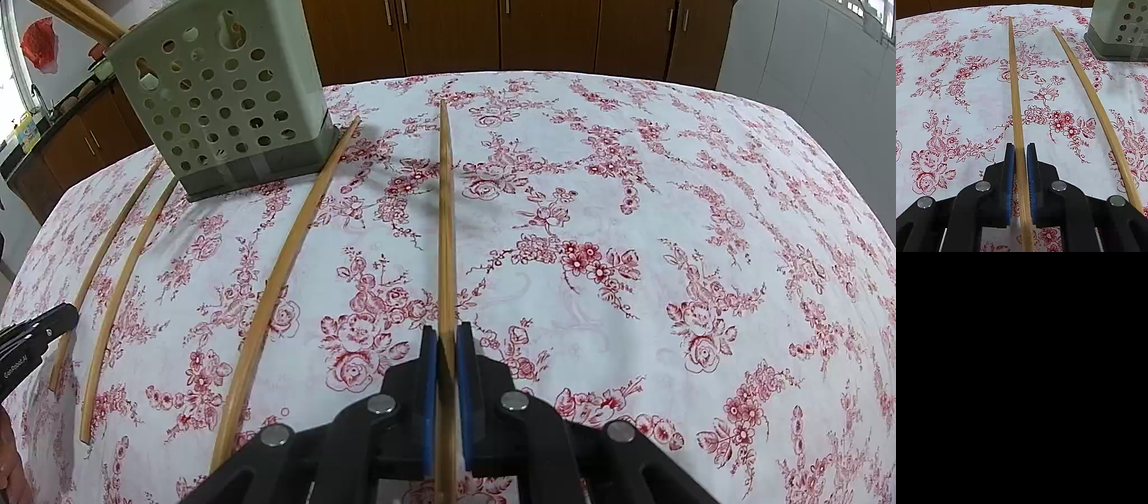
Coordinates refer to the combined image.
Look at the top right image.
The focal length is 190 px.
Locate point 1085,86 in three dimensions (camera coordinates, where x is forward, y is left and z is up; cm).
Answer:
(16.5, -5.9, 3.6)

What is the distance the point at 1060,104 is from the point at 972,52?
4.41 inches

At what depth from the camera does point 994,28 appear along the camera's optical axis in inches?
8.48

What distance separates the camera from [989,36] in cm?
20.6

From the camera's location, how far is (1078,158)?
0.426 feet

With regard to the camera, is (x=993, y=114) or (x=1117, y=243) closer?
(x=1117, y=243)

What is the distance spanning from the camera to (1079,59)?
0.190 meters

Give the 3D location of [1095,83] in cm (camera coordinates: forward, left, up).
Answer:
(17.0, -7.2, 3.9)

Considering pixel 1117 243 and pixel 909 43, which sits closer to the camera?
pixel 1117 243

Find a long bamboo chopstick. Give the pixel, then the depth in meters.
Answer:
(1014,93), 0.159 meters

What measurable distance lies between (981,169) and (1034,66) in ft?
0.365

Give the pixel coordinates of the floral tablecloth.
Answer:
[898, 103]

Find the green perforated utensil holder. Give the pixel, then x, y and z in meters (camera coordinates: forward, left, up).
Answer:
[1142,14], at (0.139, -0.125, 0.110)

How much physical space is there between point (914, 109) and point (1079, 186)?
0.146 m

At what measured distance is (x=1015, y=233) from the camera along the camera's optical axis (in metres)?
0.102

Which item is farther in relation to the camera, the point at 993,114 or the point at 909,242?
the point at 993,114

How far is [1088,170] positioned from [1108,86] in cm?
9.1

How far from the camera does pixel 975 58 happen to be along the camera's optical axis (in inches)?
7.28

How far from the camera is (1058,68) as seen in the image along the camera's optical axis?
18.0cm

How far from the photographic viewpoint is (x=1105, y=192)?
0.379 ft
